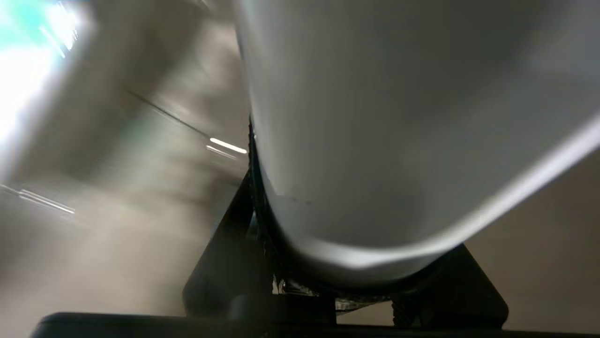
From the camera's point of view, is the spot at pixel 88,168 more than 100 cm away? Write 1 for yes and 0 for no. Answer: 0
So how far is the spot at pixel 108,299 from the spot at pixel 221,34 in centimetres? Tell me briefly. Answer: Just about 50.4 cm.
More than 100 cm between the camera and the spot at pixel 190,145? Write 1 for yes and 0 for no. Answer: 0
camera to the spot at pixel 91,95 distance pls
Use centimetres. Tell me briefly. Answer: 46.2 cm.
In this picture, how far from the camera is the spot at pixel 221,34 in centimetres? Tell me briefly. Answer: 51.2 cm from the camera.
